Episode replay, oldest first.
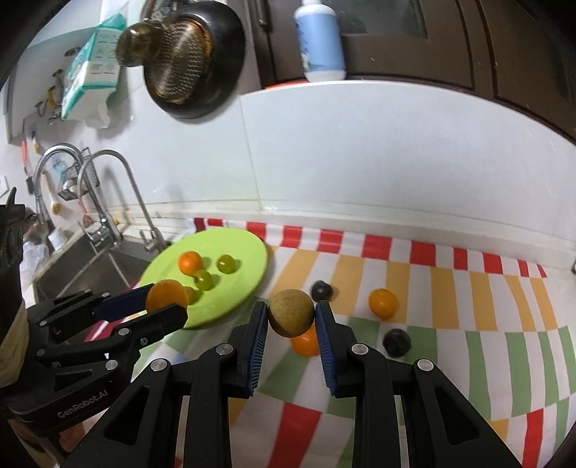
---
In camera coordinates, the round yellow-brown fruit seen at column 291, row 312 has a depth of 112 millimeters.
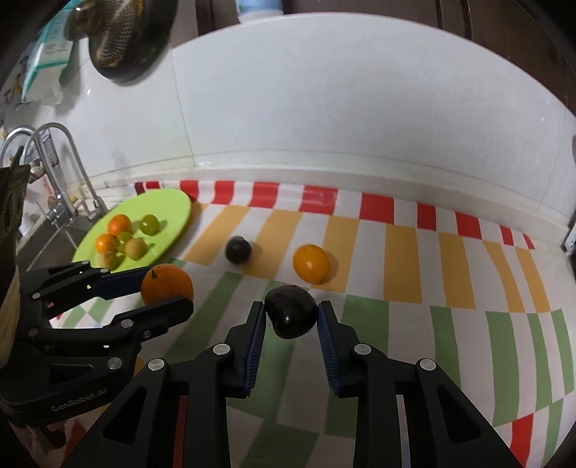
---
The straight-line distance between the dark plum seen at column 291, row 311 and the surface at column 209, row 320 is 99 millimeters.
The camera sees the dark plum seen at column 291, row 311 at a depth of 108 millimeters.
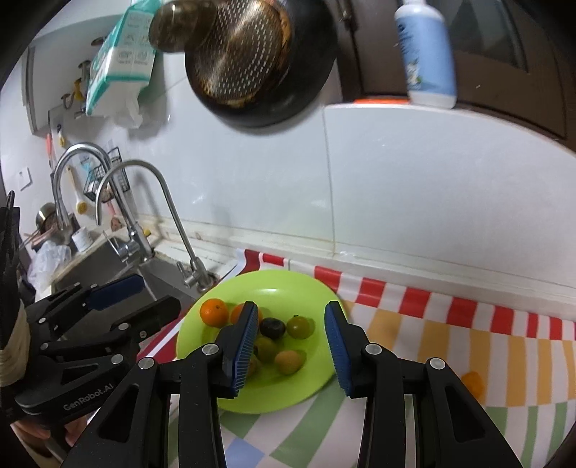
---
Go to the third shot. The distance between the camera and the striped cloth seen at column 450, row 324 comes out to 225 millimeters.
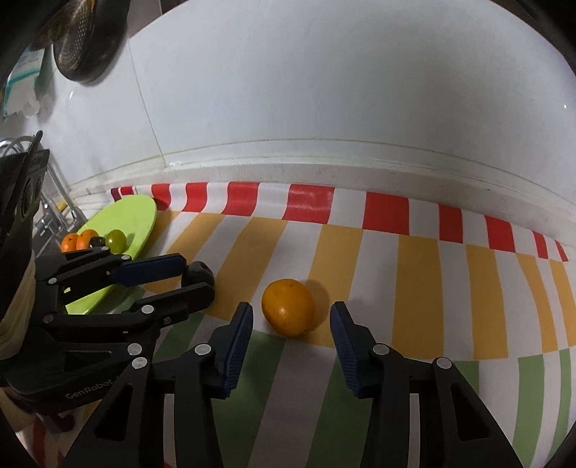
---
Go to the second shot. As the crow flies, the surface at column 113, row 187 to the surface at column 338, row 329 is 555 millimeters.
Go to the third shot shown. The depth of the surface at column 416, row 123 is 174 millimeters.
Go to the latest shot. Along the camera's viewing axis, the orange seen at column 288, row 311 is 120 millimeters out.
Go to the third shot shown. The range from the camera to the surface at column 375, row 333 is 244 millimeters.
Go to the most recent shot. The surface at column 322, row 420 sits 93 millimeters from the camera.
